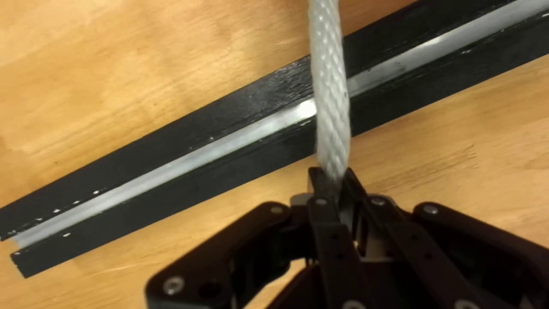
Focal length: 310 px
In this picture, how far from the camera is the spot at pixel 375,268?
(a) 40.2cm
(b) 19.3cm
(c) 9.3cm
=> c
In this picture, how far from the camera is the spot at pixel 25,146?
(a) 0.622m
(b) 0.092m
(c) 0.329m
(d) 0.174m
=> c
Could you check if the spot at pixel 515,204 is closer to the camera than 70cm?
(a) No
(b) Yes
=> b
